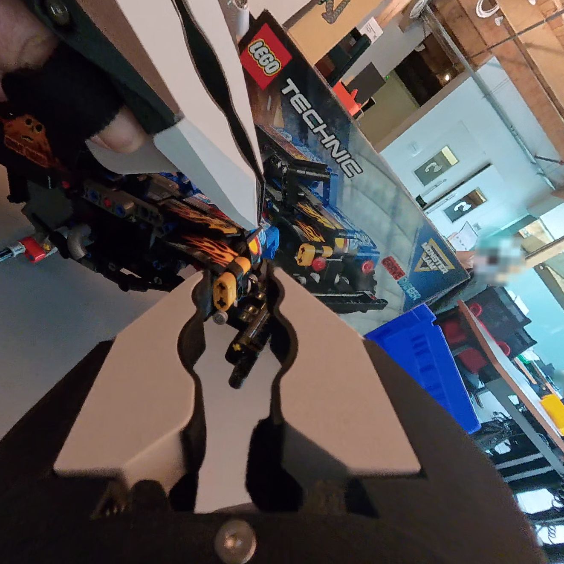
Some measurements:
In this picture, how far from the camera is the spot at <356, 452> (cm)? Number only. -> 6.6
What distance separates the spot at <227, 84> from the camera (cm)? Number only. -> 13.0
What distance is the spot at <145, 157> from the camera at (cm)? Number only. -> 12.4
